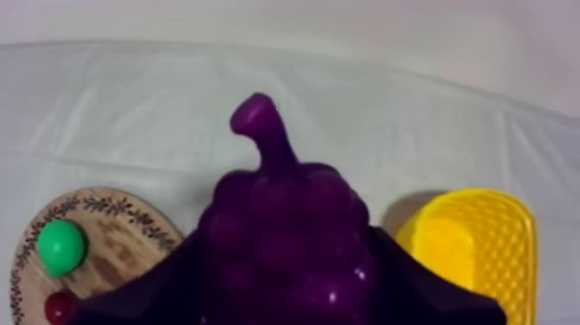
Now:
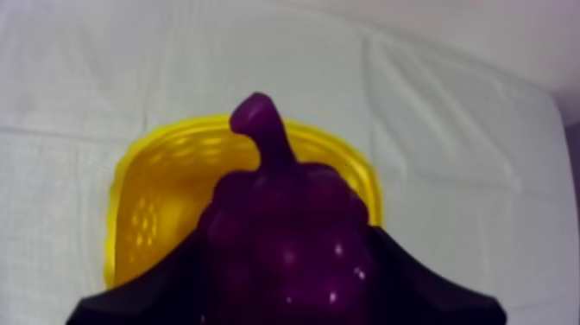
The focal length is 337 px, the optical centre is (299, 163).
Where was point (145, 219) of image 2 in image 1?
hidden
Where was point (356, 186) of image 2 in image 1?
[524, 230]
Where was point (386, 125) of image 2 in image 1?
[522, 183]
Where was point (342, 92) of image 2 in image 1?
[496, 159]
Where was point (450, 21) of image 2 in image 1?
[561, 97]
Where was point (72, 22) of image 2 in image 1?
[293, 92]
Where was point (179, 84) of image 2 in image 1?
[395, 154]
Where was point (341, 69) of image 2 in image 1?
[494, 141]
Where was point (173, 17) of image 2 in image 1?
[379, 97]
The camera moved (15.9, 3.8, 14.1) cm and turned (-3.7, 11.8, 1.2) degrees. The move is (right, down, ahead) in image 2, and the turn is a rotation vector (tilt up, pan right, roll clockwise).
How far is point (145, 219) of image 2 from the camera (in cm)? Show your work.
Same point in image 1: hidden, so can't triangulate
Depth by eye ~ 23.6 cm
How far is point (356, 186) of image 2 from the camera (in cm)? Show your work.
Same point in image 1: (524, 230)
Lens distortion: too large to triangulate
Depth by eye ~ 25.2 cm
